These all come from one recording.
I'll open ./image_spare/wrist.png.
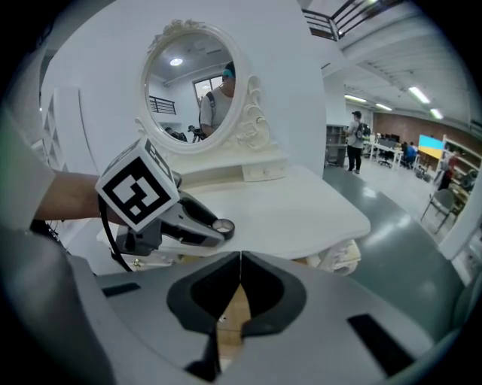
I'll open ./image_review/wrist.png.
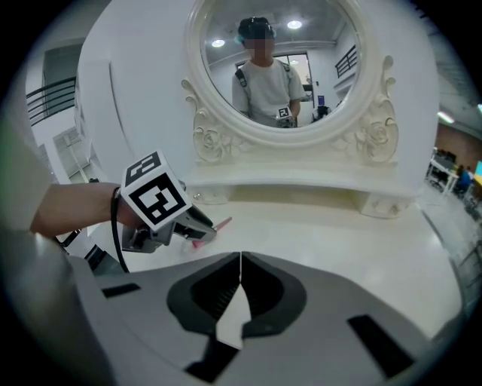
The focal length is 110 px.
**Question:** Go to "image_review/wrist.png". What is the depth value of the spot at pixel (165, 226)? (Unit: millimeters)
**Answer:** As far as I can tell, the spot at pixel (165, 226) is 143 mm from the camera.

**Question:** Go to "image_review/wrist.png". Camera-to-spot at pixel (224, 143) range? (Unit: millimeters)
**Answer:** Looking through the camera, the spot at pixel (224, 143) is about 350 mm away.

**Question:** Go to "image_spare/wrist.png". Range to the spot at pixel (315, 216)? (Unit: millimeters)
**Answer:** The range from the camera to the spot at pixel (315, 216) is 233 mm.

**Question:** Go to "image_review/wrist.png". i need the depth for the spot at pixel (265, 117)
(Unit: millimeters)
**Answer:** The range from the camera to the spot at pixel (265, 117) is 279 mm.

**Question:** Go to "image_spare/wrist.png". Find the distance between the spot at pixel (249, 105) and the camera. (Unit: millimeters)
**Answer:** From where the picture was taken, the spot at pixel (249, 105) is about 390 mm away.

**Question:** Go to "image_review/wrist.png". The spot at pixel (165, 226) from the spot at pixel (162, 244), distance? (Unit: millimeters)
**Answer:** The straight-line distance between the spot at pixel (165, 226) and the spot at pixel (162, 244) is 34 mm.

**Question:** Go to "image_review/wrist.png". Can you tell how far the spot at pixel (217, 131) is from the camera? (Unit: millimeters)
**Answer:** The spot at pixel (217, 131) is at a depth of 330 mm.

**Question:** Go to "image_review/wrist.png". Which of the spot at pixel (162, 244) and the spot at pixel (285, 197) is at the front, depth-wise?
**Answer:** Comparing how far the spot at pixel (162, 244) and the spot at pixel (285, 197) are from the camera, the nearer is the spot at pixel (162, 244).

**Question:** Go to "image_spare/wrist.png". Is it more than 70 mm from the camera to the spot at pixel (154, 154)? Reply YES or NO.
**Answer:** YES.

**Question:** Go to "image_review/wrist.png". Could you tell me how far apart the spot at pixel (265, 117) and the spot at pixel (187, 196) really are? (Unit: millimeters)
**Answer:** The straight-line distance between the spot at pixel (265, 117) and the spot at pixel (187, 196) is 295 mm.

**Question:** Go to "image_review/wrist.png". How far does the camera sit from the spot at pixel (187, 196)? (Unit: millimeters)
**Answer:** Measured from the camera, the spot at pixel (187, 196) is 139 mm away.

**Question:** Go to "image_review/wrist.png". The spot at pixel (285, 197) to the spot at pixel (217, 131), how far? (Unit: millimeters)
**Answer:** A string stretched from the spot at pixel (285, 197) to the spot at pixel (217, 131) would measure 296 mm.

